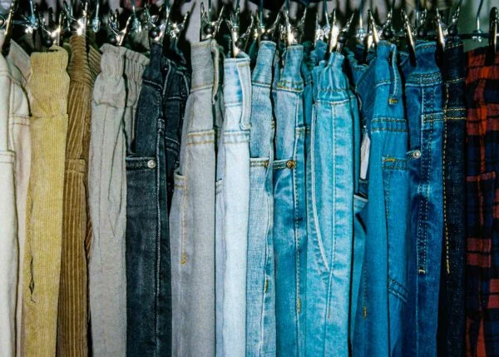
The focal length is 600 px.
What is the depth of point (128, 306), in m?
0.58
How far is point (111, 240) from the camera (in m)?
0.58
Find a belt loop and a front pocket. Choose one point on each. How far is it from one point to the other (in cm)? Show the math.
Belt loop: pixel (394, 77), depth ≈ 60.0 cm
Front pocket: pixel (396, 222), depth ≈ 59.2 cm
Gap in the image plane ≈ 14.4 cm
Depth gap = 60.0 − 59.2 = 0.8 cm
Total distance = √(gap in the image plane² + depth gap²) = √(14.4² + 0.8²) = 14.4 cm
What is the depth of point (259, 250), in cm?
57.7
